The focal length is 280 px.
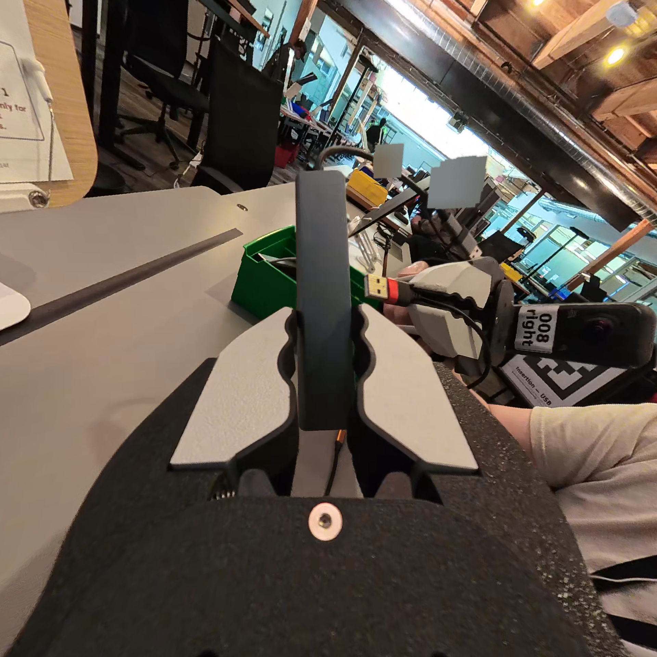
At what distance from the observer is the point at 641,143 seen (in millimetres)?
4500

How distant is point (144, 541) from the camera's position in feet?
0.153

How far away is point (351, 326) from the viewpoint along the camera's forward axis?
0.137m

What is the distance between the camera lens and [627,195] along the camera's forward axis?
4.726 meters

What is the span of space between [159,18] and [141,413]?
3.093 metres

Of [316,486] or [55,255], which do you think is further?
[55,255]

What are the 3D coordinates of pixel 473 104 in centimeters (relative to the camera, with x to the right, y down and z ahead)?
(257.0, -397.8, 488.9)

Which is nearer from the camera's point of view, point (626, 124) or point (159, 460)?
point (159, 460)

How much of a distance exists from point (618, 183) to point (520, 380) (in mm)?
6273

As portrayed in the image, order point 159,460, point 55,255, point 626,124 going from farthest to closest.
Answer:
point 626,124 → point 55,255 → point 159,460

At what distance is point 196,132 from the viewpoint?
8.996 feet

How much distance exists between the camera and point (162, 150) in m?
2.476

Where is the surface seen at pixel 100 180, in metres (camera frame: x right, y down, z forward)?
(-1.293, -0.841, 1.563)

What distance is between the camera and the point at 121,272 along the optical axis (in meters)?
0.380

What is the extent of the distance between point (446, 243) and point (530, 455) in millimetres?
1721

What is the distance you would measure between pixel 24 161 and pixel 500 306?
14.76 inches

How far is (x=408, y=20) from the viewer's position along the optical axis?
14.105 feet

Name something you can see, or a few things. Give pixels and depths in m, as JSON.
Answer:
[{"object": "green bin", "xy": [262, 281], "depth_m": 0.420}, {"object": "grey table", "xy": [106, 302], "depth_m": 0.336}, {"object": "plug", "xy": [377, 287], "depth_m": 0.146}, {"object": "dark grey hub", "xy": [321, 284], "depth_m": 0.137}, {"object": "printed sheet", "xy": [21, 117], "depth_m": 0.196}]
